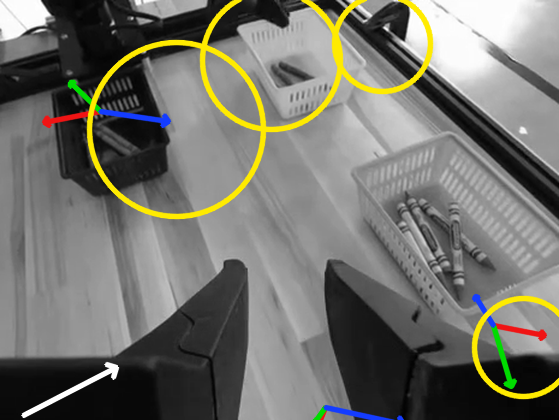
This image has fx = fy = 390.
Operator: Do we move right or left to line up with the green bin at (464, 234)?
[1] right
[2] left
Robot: 1
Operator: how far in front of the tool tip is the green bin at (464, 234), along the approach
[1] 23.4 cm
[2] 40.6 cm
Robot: 1
